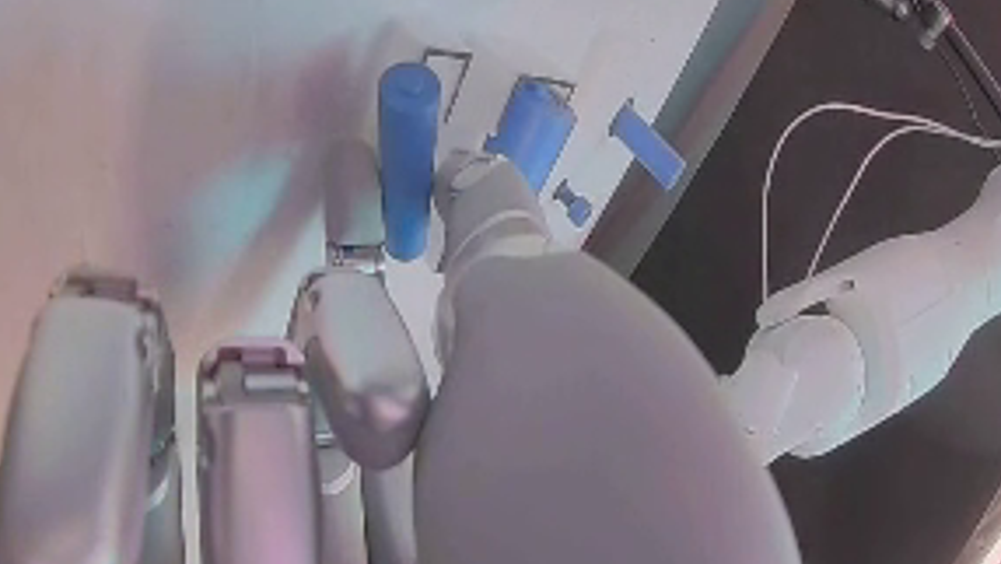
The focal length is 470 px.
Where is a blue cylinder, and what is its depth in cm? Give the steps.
Location: (537, 124)
Endpoints: (500, 117), (563, 148)
Size in the image = √((563 - 500)² + (148 - 117)²) = 70 px
Real size ≈ 2.3 cm
Depth = focal length × real size / size in the image = 470 × 2.3 / 70 = 15.4 cm
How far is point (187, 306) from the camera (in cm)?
12.0
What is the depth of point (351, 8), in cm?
10.3
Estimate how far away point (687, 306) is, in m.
0.73
